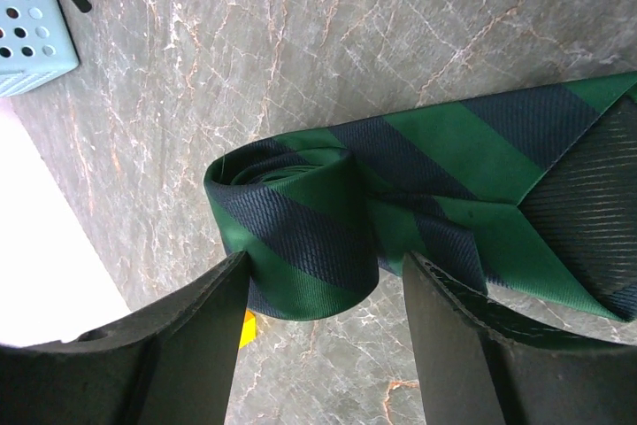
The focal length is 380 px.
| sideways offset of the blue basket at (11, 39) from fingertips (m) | left 0.260 |
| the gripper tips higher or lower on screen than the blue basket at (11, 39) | lower |
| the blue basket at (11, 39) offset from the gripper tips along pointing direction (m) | 0.231 |
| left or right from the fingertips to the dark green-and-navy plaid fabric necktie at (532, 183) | right |
